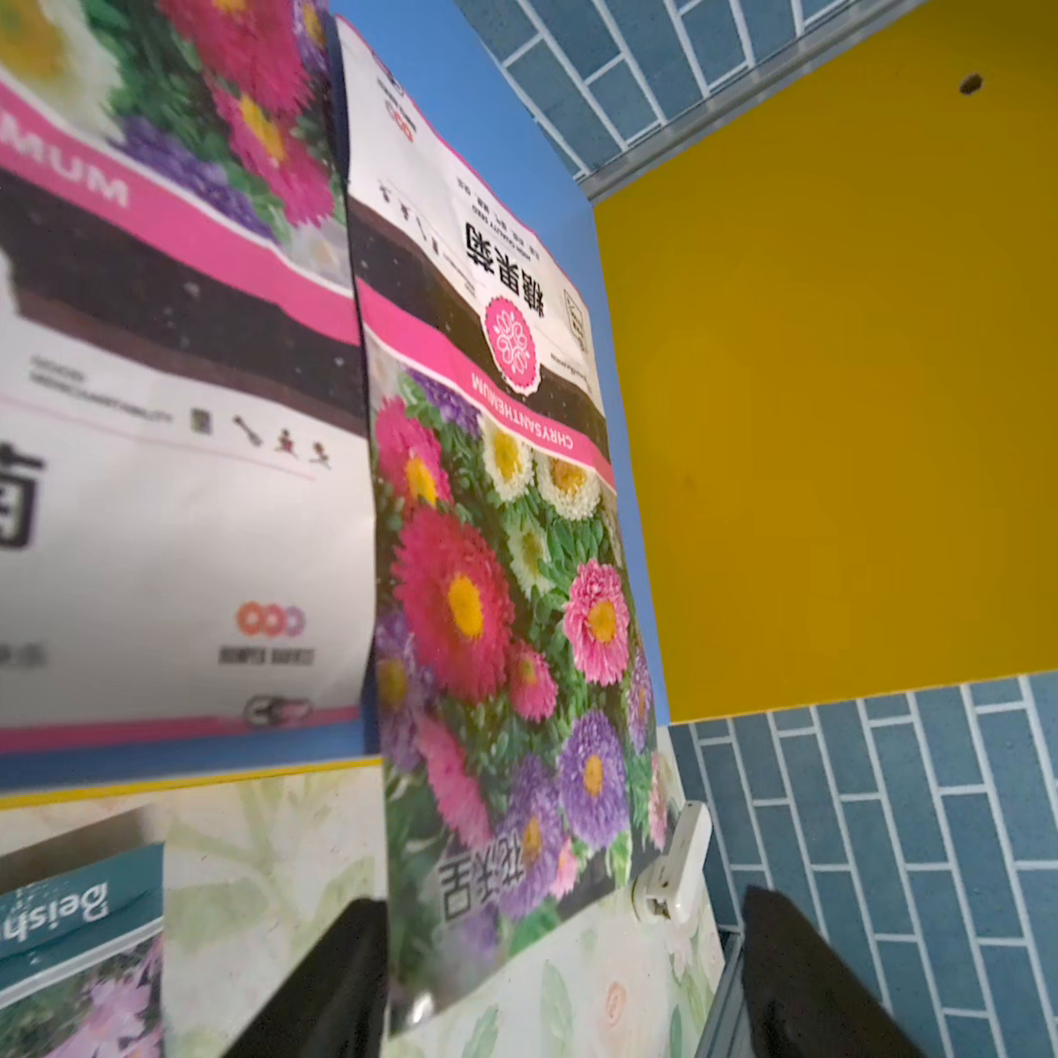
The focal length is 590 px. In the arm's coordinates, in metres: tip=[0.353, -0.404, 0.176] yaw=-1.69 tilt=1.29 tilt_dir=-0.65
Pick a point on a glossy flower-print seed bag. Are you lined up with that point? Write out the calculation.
Glossy flower-print seed bag: pixel (497, 594)
Where the gripper would land, going straight down: (485, 904)
Offset right in the picture ≈ -0.002 m
Offset up in the picture ≈ 0.054 m
Picture right, in the arm's axes = (cos(yaw), sin(yaw)) = (cos(-1.69), sin(-1.69)) = (-0.119, -0.993)
Picture up, in the arm's axes = (-sin(yaw), cos(yaw)) = (0.993, -0.119)
Move = offset right × picture right + offset up × picture up = -0.002 × (-0.119, -0.993) + 0.054 × (0.993, -0.119) = (0.054, -0.004) m
Goal = tip + move = (0.353, -0.404) + (0.054, -0.004) = (0.407, -0.408) m
Length of the move = √(0.054² + (-0.004)²) = 0.054 m
Lined up (within 0.02 m)? 0.054 ≥ 0.02, so no
